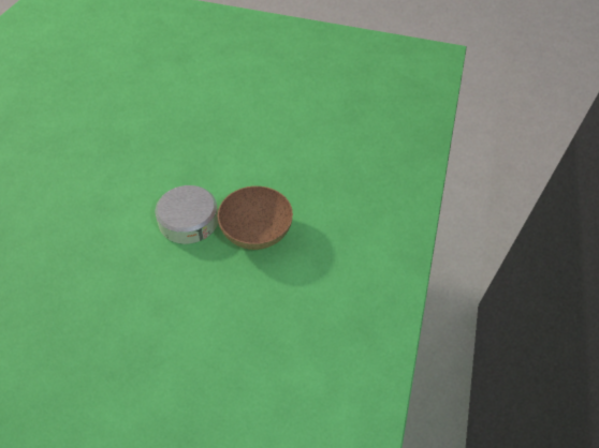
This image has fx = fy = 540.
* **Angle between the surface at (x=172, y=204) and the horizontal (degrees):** 0
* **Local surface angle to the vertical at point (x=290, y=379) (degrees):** 90
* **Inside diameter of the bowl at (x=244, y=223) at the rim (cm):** 10
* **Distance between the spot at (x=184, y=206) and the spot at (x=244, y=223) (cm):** 9
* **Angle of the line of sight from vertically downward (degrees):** 38
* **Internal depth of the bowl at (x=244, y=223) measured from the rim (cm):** 4
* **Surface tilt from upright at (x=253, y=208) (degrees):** 47
